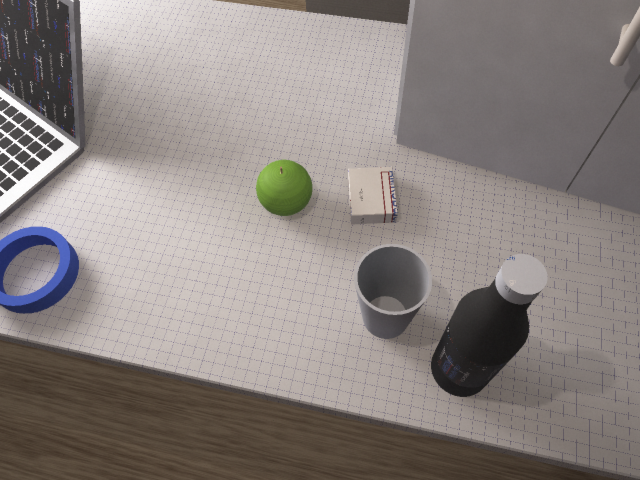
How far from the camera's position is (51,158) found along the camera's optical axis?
2.317 ft

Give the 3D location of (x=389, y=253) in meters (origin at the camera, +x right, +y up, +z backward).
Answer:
(0.068, -0.013, -0.537)

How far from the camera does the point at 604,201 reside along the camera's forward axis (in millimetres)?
650

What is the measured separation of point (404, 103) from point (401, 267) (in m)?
0.207

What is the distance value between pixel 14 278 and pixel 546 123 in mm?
620

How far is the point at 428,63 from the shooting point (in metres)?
0.577

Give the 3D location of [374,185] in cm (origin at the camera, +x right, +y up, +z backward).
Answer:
(6.5, 6.5, -65.6)

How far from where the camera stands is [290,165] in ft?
2.066

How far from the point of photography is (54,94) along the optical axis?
69.2 cm

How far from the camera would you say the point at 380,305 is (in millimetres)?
603

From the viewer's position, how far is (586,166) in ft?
2.016

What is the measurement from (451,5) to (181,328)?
42.6 centimetres

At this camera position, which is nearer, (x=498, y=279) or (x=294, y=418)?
(x=498, y=279)

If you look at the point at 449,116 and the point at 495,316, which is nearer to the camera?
the point at 495,316

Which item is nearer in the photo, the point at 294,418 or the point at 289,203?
the point at 289,203

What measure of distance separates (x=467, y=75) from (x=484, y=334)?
0.285 metres

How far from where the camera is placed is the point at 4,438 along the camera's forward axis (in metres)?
1.319
